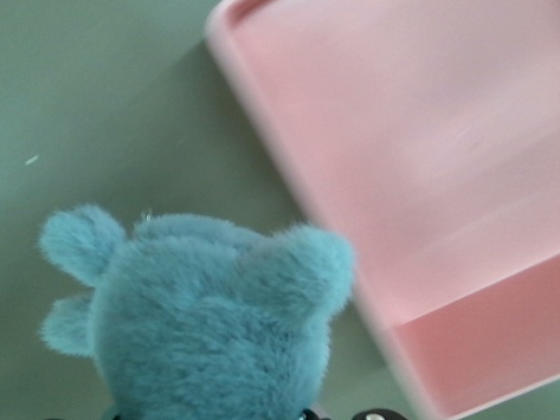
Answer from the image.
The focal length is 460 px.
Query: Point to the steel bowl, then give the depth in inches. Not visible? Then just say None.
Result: None
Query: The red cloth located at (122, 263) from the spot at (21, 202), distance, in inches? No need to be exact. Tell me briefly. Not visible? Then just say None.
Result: None
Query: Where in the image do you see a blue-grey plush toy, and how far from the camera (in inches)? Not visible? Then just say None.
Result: (207, 317), 4 inches
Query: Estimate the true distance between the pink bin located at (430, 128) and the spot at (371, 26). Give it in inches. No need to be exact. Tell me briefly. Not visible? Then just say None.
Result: It's about 3 inches.
